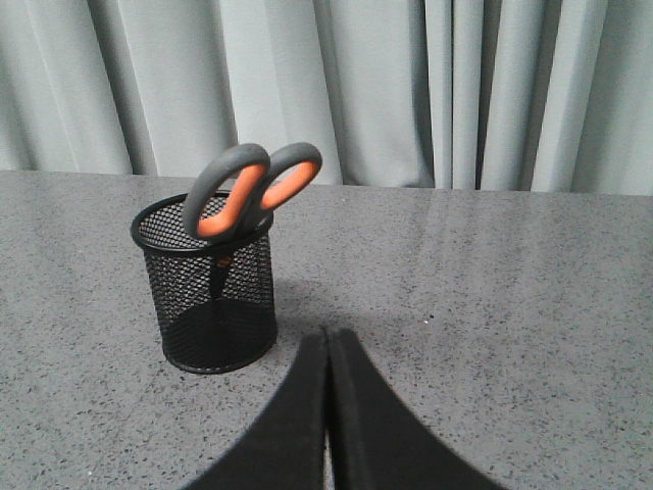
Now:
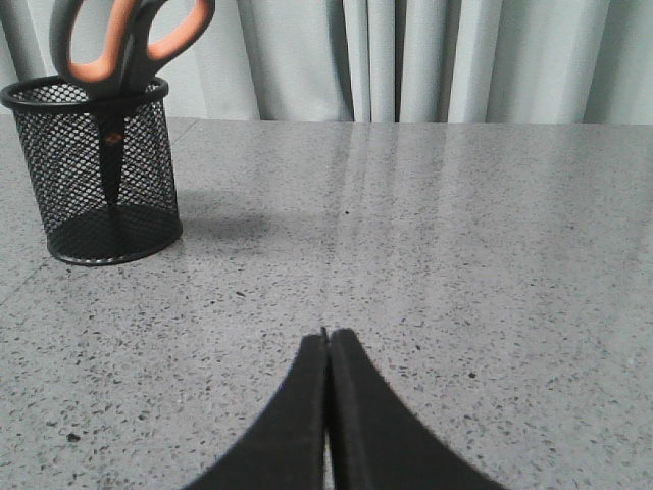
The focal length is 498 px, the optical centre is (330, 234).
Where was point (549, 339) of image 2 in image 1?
out of view
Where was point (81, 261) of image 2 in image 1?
[192, 369]
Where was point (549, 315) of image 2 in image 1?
[639, 473]
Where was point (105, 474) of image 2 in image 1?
out of view
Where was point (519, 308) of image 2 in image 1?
[609, 461]
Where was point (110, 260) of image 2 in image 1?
[218, 369]
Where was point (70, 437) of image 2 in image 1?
out of view
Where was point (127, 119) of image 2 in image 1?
[239, 256]
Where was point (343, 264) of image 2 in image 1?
[430, 387]
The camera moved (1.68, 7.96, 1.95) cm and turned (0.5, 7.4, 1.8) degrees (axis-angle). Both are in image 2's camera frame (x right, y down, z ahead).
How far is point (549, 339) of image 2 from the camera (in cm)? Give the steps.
Match in image 1: out of view, so can't triangulate
Depth by eye: about 24.0 cm
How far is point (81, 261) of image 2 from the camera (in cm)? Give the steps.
Match in image 1: (192, 369)
Lens distortion: small
With the camera's turn undone = (192, 369) rotated by (-0.5, -7.4, -1.8) degrees = (124, 385)
Parallax in y = 385 - 261 = 124 px
Pixels from centre = 385 - 234 = 151 px
Depth = (focal length * move down - pixels from centre * move ahead) / parallax = (498 * 7.96 - 151 * 1.95) / 124 = (3964.08 - 294.45) / 124 = 3669.63 / 124 = 29.6 cm
